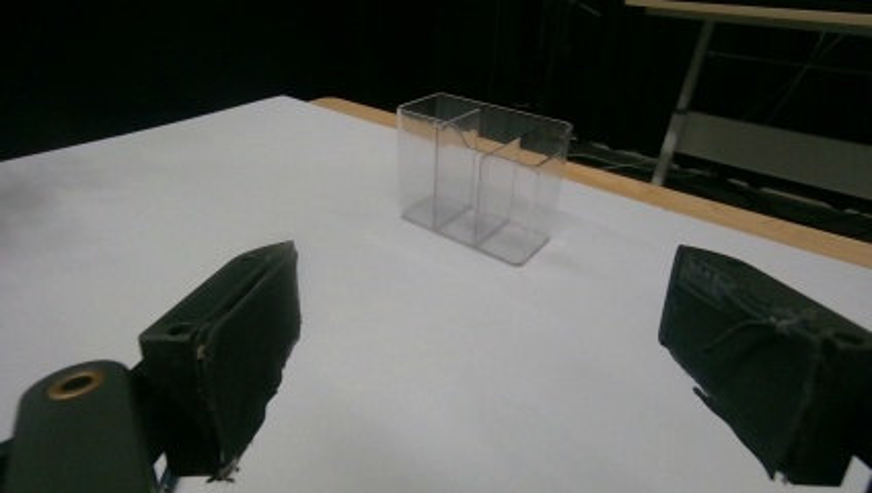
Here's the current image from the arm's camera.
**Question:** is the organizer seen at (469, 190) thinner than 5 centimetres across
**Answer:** no

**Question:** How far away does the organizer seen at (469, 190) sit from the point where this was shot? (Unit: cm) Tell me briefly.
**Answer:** Looks like 34.5 centimetres.

